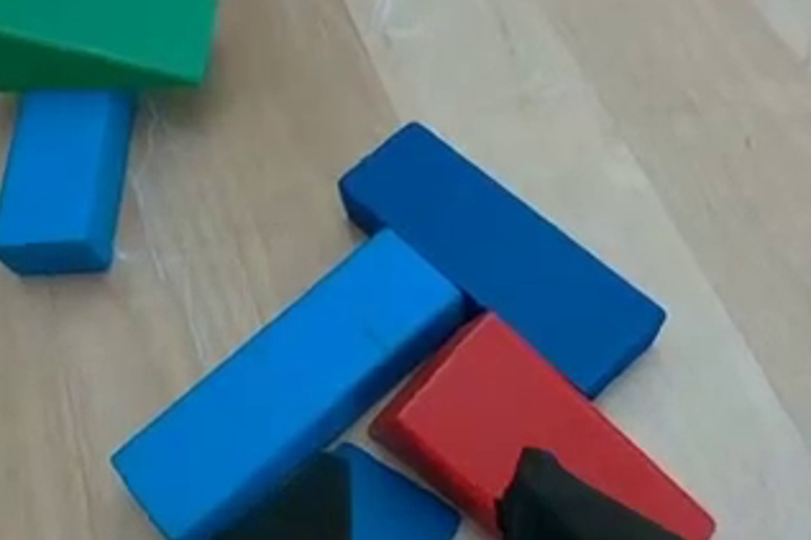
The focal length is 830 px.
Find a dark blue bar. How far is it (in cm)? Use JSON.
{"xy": [520, 257], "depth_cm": 17.0}
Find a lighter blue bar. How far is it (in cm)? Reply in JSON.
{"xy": [290, 400], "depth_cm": 16.4}
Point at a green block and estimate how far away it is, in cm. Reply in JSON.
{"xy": [80, 16], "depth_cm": 19.7}
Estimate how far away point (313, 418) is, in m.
0.162
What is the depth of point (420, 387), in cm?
15.0
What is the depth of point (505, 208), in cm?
17.6
